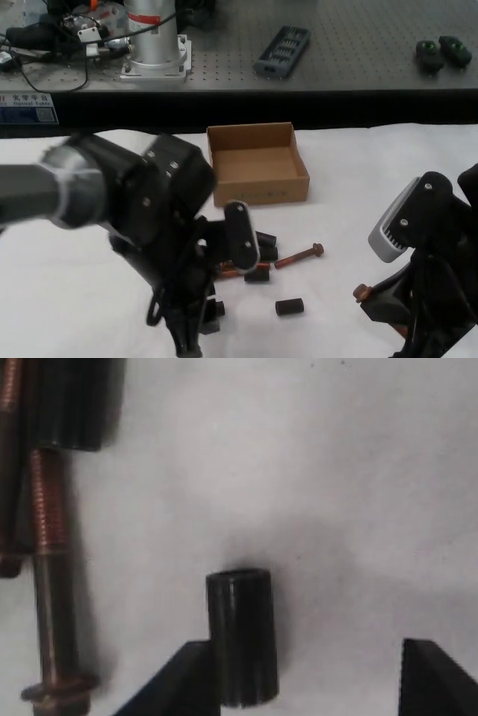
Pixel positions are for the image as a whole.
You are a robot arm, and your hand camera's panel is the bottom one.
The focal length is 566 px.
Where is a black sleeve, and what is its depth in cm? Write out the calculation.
Location: (241, 637)
Opposite edges: (208, 640), (275, 635)
Size in the image = sqrt((275 - 208)^2 + (640 - 635)^2) = 67 px
True size ≈ 1.7 cm
Depth = focal length * true size / size in the image = 566 * 1.7 / 67 = 14.4 cm
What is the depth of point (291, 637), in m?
0.153
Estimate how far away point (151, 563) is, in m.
0.154
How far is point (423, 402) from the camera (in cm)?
14.8
